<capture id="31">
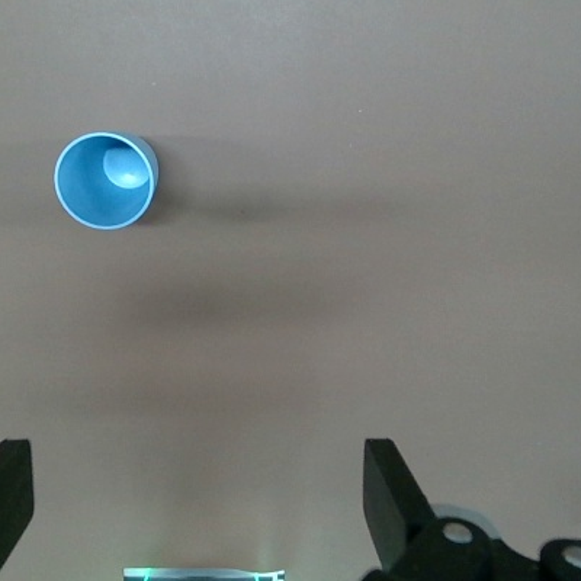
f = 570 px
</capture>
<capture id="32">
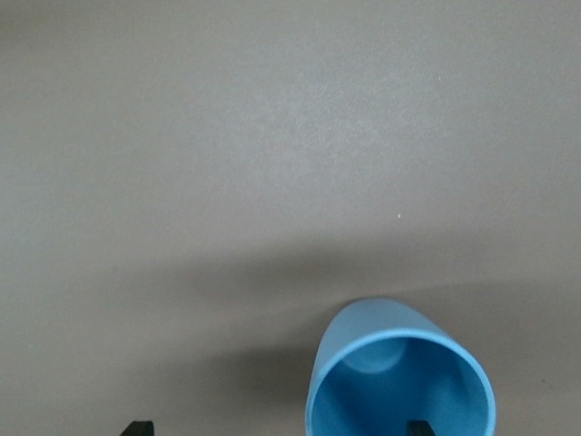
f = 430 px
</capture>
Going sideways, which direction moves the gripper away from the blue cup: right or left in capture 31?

Right.

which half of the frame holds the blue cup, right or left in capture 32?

Right.

